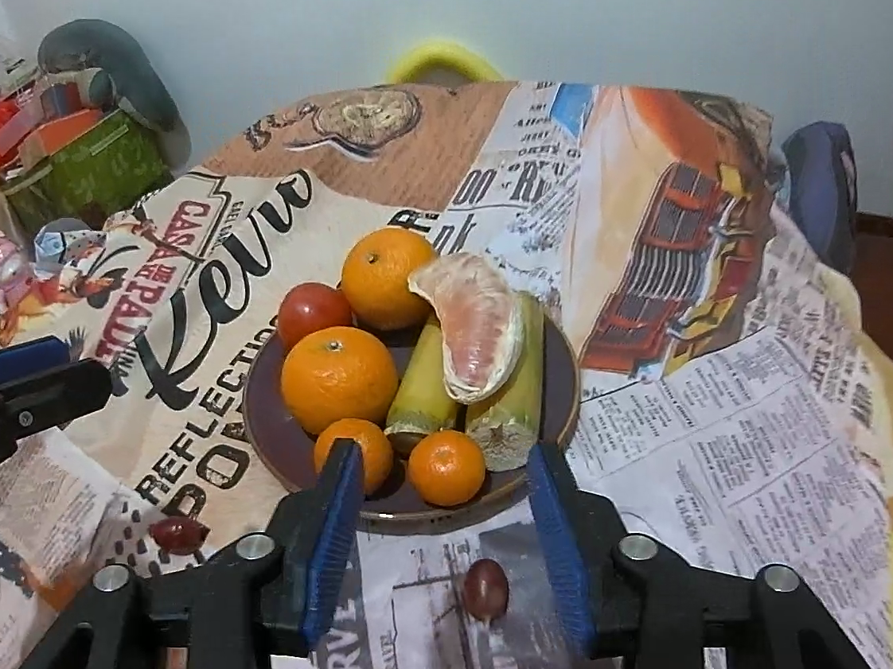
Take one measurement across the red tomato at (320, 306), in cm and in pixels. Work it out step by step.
Physical span ≈ 4.6 cm
Edge pixels: (277, 324), (345, 297)
Span in the image = √((345 - 277)² + (324 - 297)²) = 73 px
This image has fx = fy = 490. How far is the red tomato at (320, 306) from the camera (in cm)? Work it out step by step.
Depth = focal length × physical span / span in the image = 490 × 4.6 / 73 = 30.9 cm
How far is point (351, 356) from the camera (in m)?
0.247
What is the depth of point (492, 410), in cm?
22.4
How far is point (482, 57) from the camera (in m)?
1.153
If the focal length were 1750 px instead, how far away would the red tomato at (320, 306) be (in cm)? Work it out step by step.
Depth = focal length × physical span / span in the image = 1750 × 4.6 / 73 = 110.3 cm
